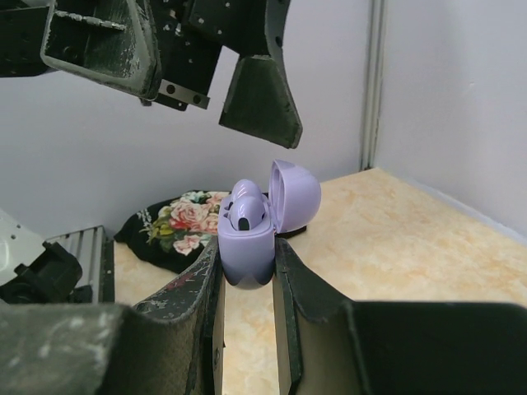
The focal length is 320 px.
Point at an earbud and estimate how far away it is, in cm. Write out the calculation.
Position in the image: (245, 216)
Edges: (241, 230), (252, 196)
Apparent span = √((252 - 241)² + (230 - 196)²) = 36 px
Physical span ≈ 1.3 cm
Depth = focal length · physical span / apparent span = 320 · 1.3 / 36 = 11.6 cm
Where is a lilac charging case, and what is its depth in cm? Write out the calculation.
Position in the image: (291, 206)
Edges: (224, 272), (296, 166)
Apparent span = √((296 - 224)² + (272 - 166)²) = 128 px
Physical span ≈ 4.7 cm
Depth = focal length · physical span / apparent span = 320 · 4.7 / 128 = 11.8 cm
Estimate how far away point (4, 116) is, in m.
0.587
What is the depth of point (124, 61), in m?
0.123
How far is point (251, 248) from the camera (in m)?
0.109
